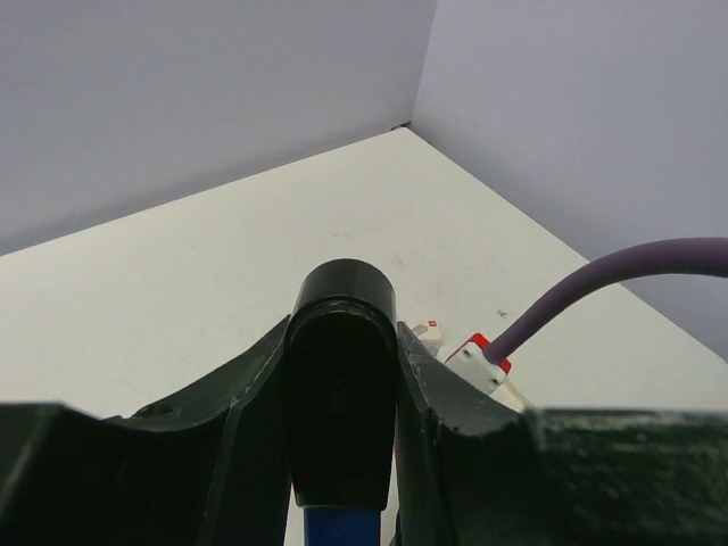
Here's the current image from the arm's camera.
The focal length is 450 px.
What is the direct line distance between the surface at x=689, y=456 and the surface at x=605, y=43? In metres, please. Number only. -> 0.637
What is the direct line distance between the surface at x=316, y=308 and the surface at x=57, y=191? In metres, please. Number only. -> 0.526
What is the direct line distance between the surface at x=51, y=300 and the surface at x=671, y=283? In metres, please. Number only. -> 0.745
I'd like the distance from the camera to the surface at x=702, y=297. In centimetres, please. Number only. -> 55.9
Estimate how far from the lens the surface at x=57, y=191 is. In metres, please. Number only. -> 0.504
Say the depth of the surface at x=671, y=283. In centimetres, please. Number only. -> 58.0
